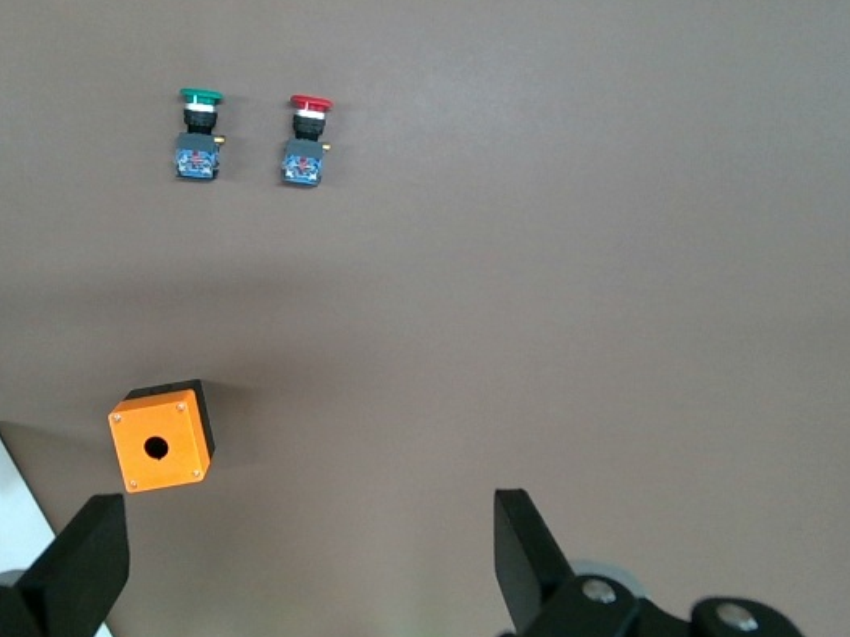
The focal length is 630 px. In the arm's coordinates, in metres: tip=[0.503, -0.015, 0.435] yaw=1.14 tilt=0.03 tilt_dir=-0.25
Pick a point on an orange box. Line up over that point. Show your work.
Orange box: at (162, 436)
Spot straight below the gripper: (334, 271)
Offset right in the picture ≈ -0.158 m
Offset up in the picture ≈ -0.141 m
Picture right, in the arm's axes = (cos(yaw), sin(yaw)) = (cos(1.14), sin(1.14)) = (0.418, 0.909)
Picture up, in the arm's axes = (-sin(yaw), cos(yaw)) = (-0.909, 0.418)
Move = offset right * picture right + offset up * picture up = -0.158 * (0.418, 0.909) + (-0.141) * (-0.909, 0.418) = (0.062, -0.203) m
New position = tip + move = (0.503, -0.015) + (0.062, -0.203) = (0.565, -0.218) m
Length of the move = sqrt(0.062^2 + (-0.203)^2) = 0.212 m
Lined up to begin with (within 0.02 m)? 0.212 >= 0.02, so no
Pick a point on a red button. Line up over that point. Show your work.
Red button: at (307, 141)
Spot straight below the gripper: (334, 271)
Offset right in the picture ≈ -0.022 m
Offset up in the picture ≈ 0.122 m
Picture right, in the arm's axes = (cos(yaw), sin(yaw)) = (cos(1.14), sin(1.14)) = (0.418, 0.909)
Picture up, in the arm's axes = (-sin(yaw), cos(yaw)) = (-0.909, 0.418)
Move = offset right * picture right + offset up * picture up = -0.022 * (0.418, 0.909) + 0.122 * (-0.909, 0.418) = (-0.120, 0.031) m
New position = tip + move = (0.503, -0.015) + (-0.120, 0.031) = (0.383, 0.016) m
Length of the move = sqrt((-0.120)^2 + 0.031^2) = 0.124 m
Lined up to begin with (within 0.02 m)? 0.124 >= 0.02, so no
